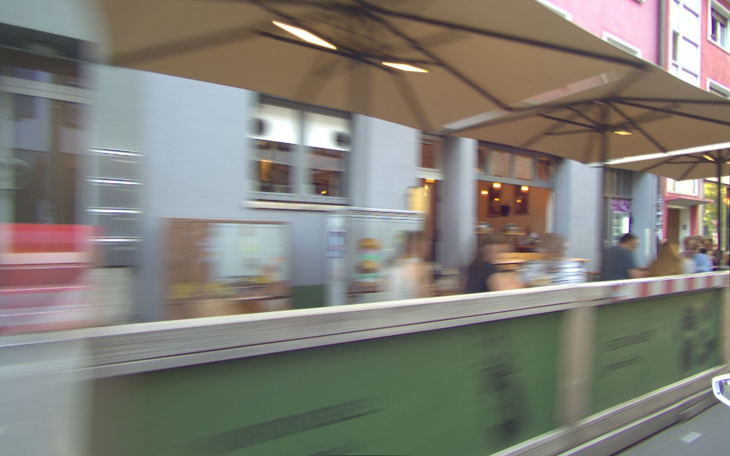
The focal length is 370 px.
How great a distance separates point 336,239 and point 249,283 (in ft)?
4.43

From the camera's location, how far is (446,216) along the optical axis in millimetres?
7516

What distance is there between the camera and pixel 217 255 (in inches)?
183

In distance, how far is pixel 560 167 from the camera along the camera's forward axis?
9.15 meters

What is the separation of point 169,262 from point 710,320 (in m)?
5.71

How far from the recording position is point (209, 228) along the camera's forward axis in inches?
182

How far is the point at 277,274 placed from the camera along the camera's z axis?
500cm

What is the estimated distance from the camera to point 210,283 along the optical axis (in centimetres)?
460

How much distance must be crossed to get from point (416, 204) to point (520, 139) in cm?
184

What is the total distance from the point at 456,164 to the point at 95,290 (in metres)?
5.96

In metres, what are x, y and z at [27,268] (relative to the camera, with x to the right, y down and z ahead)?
(-3.91, 0.42, 4.30)

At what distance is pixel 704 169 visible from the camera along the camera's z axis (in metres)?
7.86

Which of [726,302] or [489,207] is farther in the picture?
[489,207]

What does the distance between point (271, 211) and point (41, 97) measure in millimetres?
2980

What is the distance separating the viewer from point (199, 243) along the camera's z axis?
4.58 metres

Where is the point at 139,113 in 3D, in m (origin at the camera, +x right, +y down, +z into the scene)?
(-2.76, -1.37, 4.52)

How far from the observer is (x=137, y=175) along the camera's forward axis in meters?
4.50

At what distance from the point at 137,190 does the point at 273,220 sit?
1.62 meters

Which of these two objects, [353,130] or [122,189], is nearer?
[353,130]

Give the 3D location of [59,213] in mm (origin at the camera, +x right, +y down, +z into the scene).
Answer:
(-3842, -203, 4659)

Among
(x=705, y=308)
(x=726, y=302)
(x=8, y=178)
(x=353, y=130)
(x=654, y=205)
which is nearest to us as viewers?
(x=353, y=130)

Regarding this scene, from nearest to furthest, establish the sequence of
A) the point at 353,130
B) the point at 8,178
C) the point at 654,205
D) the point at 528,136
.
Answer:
the point at 353,130 < the point at 8,178 < the point at 528,136 < the point at 654,205
